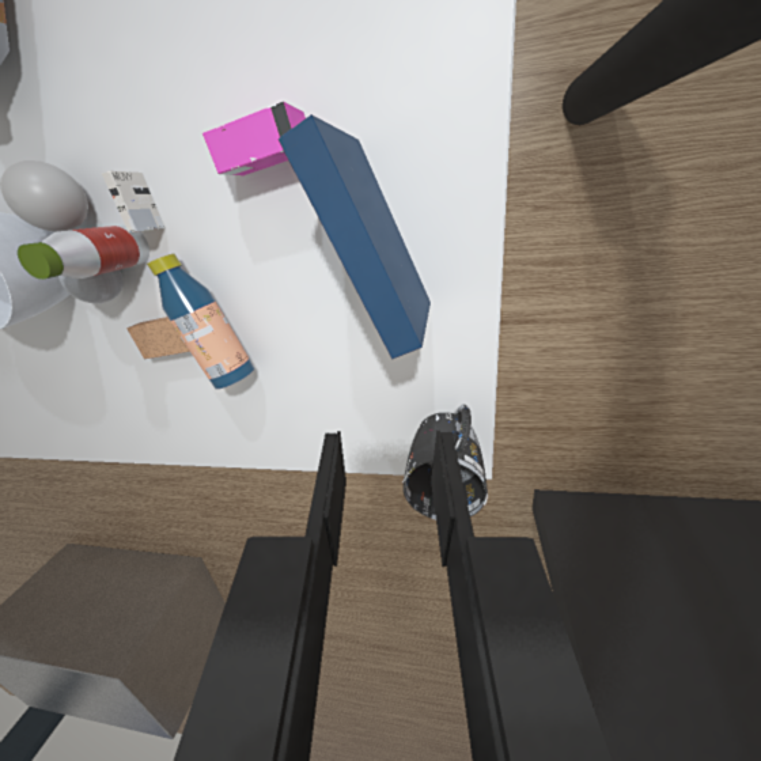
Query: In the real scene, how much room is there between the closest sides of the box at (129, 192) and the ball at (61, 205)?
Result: Approximately 51 mm.
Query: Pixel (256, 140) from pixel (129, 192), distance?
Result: Approximately 156 mm.
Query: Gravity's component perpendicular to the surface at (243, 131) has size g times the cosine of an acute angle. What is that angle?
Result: Approximately 0°.
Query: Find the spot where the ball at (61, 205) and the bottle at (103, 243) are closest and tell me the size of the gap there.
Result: Approximately 17 mm.
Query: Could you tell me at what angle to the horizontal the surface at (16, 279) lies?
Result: Approximately 88°.
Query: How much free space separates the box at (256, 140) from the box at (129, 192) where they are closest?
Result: Approximately 108 mm.
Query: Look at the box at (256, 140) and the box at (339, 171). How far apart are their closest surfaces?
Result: Approximately 19 mm.
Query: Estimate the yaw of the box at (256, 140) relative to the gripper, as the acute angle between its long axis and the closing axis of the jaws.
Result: Approximately 13°.
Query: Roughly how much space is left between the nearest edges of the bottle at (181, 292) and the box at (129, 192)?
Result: Approximately 29 mm.
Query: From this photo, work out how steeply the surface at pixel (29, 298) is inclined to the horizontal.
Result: Approximately 86°.
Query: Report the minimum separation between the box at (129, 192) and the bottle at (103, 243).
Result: Approximately 20 mm.
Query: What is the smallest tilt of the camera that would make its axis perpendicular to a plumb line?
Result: Approximately 60°.
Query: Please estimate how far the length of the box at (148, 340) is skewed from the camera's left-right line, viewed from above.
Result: Approximately 13°.
